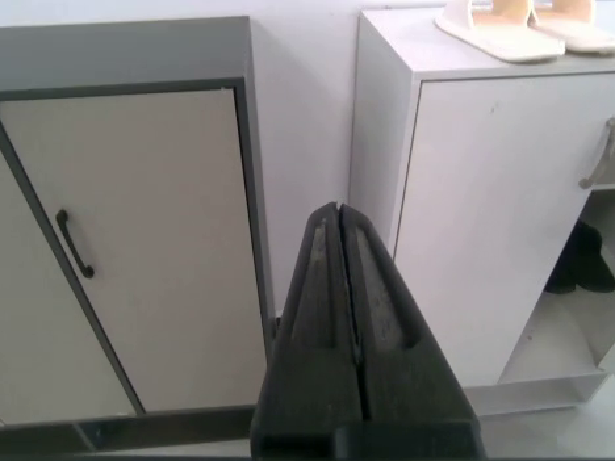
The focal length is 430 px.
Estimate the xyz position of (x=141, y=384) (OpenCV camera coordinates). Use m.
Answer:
(-0.271, 0.251, 0.687)

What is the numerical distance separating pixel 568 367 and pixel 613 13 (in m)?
0.615

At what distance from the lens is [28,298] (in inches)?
21.62

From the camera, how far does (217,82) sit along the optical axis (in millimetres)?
414

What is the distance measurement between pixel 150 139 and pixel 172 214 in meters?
0.095

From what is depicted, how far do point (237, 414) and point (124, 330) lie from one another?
13.75 inches

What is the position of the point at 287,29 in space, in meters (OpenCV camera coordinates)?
(-0.030, -0.289, 0.619)

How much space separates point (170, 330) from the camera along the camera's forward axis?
2.018 ft

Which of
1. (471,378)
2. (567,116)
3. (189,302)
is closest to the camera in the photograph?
(567,116)

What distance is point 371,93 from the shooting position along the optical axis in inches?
22.91

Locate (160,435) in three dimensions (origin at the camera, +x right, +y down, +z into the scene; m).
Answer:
(-0.286, 0.400, 0.820)

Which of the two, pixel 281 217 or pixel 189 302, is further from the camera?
pixel 281 217

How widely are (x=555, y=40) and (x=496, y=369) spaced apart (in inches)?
22.00

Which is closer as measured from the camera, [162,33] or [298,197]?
[162,33]

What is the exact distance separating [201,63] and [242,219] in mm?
178

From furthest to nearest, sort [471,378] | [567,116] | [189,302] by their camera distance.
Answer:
[471,378]
[189,302]
[567,116]

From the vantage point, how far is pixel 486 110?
0.445 meters

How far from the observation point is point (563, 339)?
859mm

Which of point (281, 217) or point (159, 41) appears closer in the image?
point (159, 41)

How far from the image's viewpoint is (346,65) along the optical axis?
656 mm

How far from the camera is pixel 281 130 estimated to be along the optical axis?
0.712m

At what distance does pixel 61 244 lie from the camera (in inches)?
19.97

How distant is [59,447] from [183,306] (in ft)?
1.565
